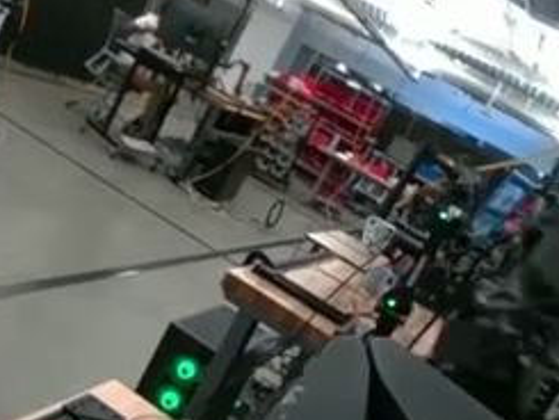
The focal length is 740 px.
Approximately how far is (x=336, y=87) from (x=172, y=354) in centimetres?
403.7

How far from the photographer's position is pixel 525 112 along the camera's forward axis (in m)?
5.543

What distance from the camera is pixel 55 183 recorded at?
502.9 centimetres

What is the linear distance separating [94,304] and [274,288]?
178.7 centimetres

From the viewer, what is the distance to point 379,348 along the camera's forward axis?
97 millimetres

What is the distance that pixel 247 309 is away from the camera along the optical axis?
198.2 centimetres

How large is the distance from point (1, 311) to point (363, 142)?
3.718 meters

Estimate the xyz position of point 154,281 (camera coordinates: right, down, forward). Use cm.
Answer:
(-71.9, 41.9, 430.0)

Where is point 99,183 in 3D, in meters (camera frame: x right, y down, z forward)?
(-1.326, -0.189, 5.550)

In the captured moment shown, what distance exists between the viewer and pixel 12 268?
3501 mm

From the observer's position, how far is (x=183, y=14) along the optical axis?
6280 millimetres

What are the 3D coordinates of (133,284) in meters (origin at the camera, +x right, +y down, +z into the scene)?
(-0.797, 0.411, 4.092)

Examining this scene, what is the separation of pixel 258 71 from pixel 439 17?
5.208 feet

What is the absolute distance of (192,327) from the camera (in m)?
2.540

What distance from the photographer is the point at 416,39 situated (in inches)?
230.30

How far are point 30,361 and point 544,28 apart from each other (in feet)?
14.353

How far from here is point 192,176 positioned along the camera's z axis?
21.905ft
